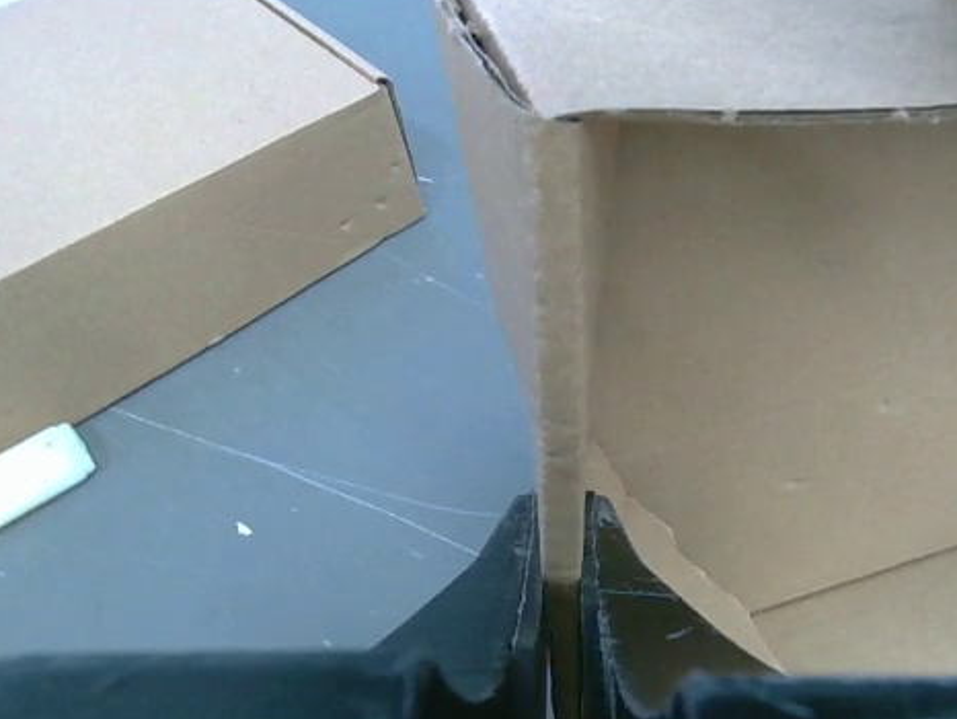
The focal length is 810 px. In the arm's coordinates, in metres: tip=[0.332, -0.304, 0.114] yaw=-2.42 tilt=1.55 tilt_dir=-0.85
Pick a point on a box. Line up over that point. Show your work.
Box: at (142, 155)
Going straight down, the gripper lands at: (566, 517)
Offset right in the picture ≈ -0.152 m
Offset up in the picture ≈ 0.169 m
Picture right, in the arm's axes = (cos(yaw), sin(yaw)) = (cos(-2.42), sin(-2.42)) = (-0.751, -0.661)
Picture up, in the arm's axes = (-sin(yaw), cos(yaw)) = (0.661, -0.751)
Move = offset right × picture right + offset up × picture up = -0.152 × (-0.751, -0.661) + 0.169 × (0.661, -0.751) = (0.226, -0.026) m
New position = tip + move = (0.332, -0.304) + (0.226, -0.026) = (0.558, -0.330) m
Distance to move = √(0.226² + (-0.026)²) = 0.227 m
Lined up to begin with (within 0.02 m)? 0.227 ≥ 0.02, so no
